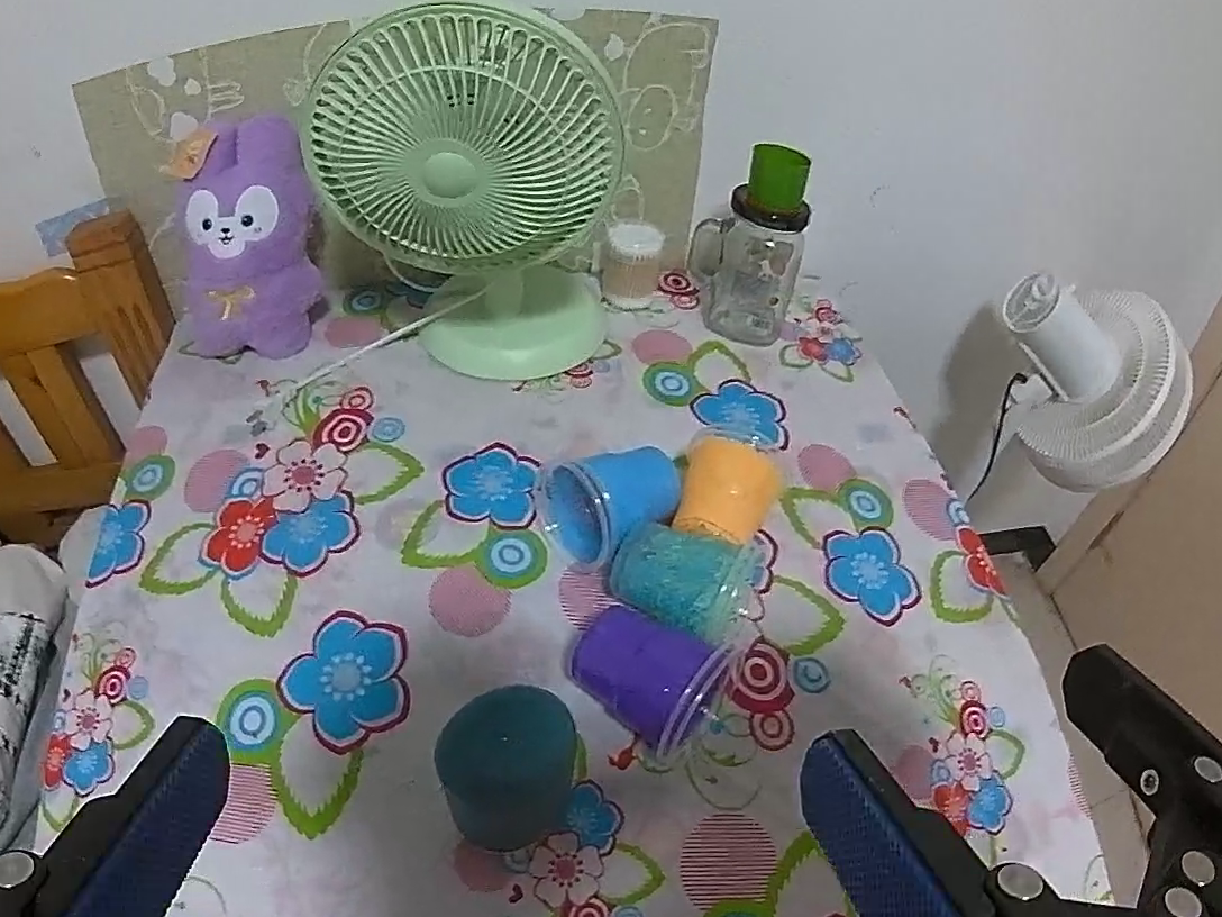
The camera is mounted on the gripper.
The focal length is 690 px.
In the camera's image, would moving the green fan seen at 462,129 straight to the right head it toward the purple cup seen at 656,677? Yes.
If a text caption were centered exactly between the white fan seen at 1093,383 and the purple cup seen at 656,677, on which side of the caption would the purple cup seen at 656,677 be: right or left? Left.
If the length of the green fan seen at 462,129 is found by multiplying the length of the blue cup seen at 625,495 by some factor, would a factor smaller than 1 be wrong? Yes.
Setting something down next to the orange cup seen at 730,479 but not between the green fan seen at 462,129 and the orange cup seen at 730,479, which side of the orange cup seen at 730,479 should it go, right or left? Right.
